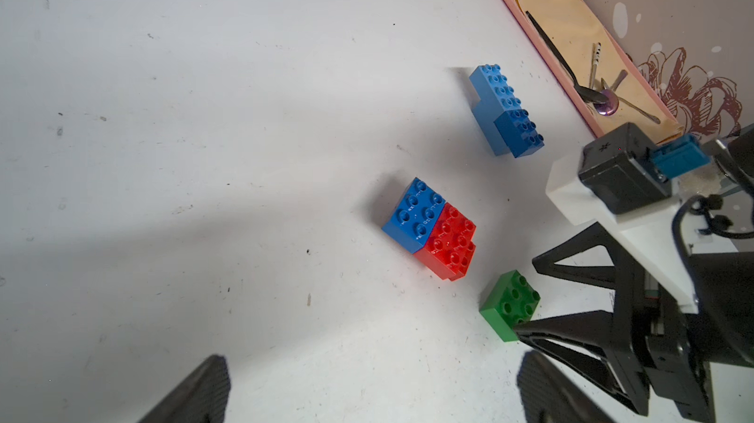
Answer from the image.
Operator: So is the blue brick at (415, 215) left of the fingers, or right of them? Tell me briefly.
Robot: Confirmed: right.
Operator: fingertips to the blue brick at (415, 215), forward component along the approach axis only in millimeters? Answer in a sentence.
Robot: The blue brick at (415, 215) is 152 mm ahead.
